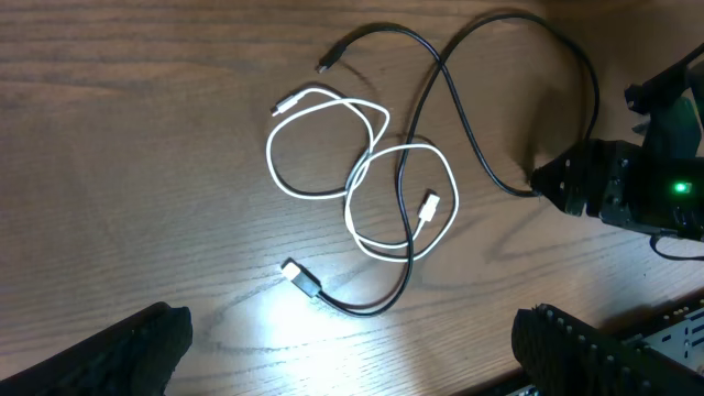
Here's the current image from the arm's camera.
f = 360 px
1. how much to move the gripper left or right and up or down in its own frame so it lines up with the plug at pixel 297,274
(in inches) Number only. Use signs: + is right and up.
-2.0, -5.3
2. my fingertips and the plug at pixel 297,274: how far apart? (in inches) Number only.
9.4
